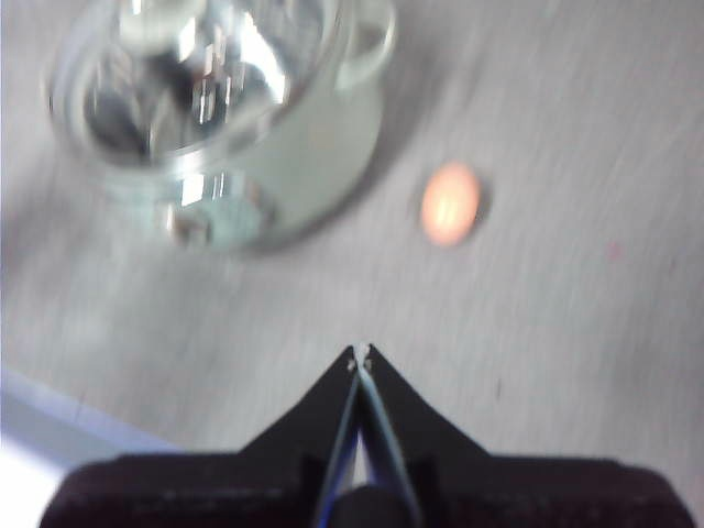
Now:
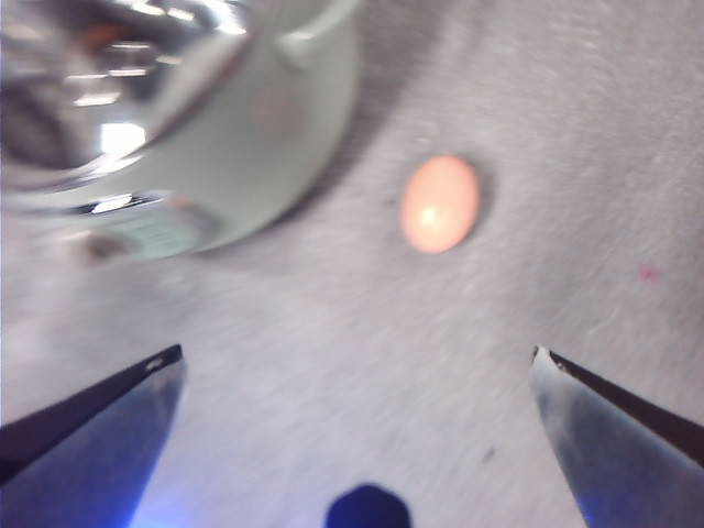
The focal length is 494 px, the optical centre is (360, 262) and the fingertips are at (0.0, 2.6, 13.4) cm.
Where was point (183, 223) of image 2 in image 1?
[255, 206]
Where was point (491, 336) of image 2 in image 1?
[495, 299]
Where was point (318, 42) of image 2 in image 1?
[355, 87]
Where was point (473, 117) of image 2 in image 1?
[472, 145]
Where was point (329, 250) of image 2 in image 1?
[362, 241]
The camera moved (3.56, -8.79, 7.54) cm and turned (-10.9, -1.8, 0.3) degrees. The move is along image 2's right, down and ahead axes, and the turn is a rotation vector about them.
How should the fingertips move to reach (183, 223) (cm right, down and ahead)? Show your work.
Same point in image 1: (255, 206)
Lens distortion: small
Without the rotation = (255, 206) rotated by (10.9, 1.8, -0.3) degrees = (267, 109)
Parallax in y = 109 - 223 = -114 px
Pixels from centre = 109 - 262 = -153 px
Depth = (focal length * move down - pixels from centre * move ahead) / parallax = (494 * (-8.79) - (-153) * 7.54) / (-114) = (-4342.26 - (-1153.62)) / (-114) = -3188.64 / (-114) = 28.0 cm
Right of the camera = (x - centre x) * depth / focal length = (183 - 360) * 28.0 / 494 = -10.0 cm
Down from the camera = (y - centre y) * depth / focal length = (223 - 262) * 28.0 / 494 = -2.2 cm
From the fingertips = (right, down, depth) - fingertips = (-10.0, -2.2, 28.0) - (0.0, 2.6, 13.4) = (-10.0, -4.8, 14.6) cm
Would closing now pinch that exact spot? no
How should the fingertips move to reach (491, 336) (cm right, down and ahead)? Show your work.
Same point in image 1: (495, 299)
Lens distortion: small
Without the rotation = (495, 299) rotated by (10.9, 1.8, -0.3) degrees = (512, 204)
Parallax in y = 204 - 336 = -132 px
Pixels from centre = 204 - 262 = -58 px
Depth = (focal length * move down - pixels from centre * move ahead) / parallax = (494 * (-8.79) - (-58) * 7.54) / (-132) = (-4342.26 - (-437.32)) / (-132) = -3904.94 / (-132) = 29.6 cm
Right of the camera = (x - centre x) * depth / focal length = (491 - 360) * 29.6 / 494 = 7.8 cm
Down from the camera = (y - centre y) * depth / focal length = (336 - 262) * 29.6 / 494 = 4.4 cm
From the fingertips = (right, down, depth) - fingertips = (7.8, 4.4, 29.6) - (0.0, 2.6, 13.4) = (7.8, 1.8, 16.2) cm
Would closing now pinch that exact spot? no
